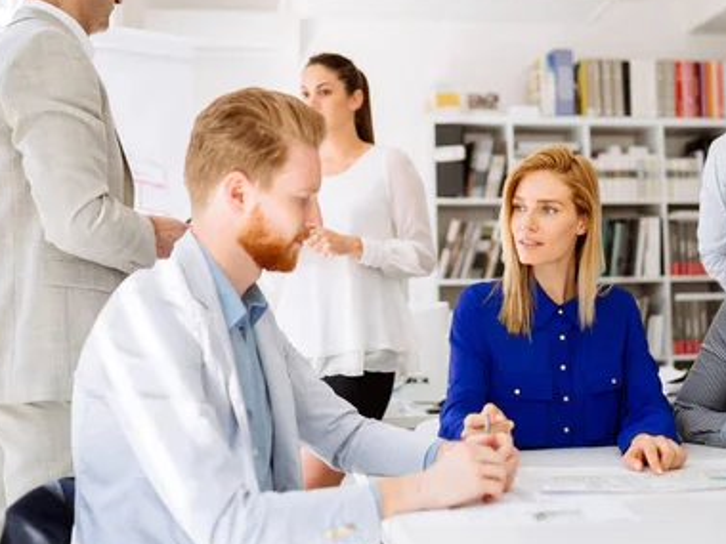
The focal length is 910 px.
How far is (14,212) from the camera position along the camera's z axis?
1706 millimetres

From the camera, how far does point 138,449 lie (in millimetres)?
1013

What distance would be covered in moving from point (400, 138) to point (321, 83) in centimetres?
295

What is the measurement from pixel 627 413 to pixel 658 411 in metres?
0.11

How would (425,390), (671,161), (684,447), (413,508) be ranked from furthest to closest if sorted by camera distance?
(671,161) > (425,390) > (684,447) > (413,508)

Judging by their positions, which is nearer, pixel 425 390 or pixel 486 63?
pixel 425 390

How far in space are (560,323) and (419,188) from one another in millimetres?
903

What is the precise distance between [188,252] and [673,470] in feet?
2.58

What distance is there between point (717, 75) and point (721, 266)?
3289 mm

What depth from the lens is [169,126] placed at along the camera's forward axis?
10.8 ft

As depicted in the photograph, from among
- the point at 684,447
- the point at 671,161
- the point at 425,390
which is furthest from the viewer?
the point at 671,161

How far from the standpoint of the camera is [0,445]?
172 cm

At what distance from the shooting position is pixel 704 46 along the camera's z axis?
5579 millimetres

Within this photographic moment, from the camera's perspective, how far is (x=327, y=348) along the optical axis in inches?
94.2

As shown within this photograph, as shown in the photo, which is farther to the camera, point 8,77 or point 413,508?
point 8,77

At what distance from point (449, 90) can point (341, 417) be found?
4.24 m

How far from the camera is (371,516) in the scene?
40.1 inches

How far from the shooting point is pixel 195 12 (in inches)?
208

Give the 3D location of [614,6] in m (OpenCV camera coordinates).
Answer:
(1.58, -1.67, 5.54)

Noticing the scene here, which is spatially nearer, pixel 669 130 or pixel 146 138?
pixel 146 138

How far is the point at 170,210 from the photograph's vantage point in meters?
3.39

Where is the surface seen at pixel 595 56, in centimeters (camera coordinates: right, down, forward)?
(145, -135, 555)

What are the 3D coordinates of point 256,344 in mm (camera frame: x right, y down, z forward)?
(-144, 99, 1257)
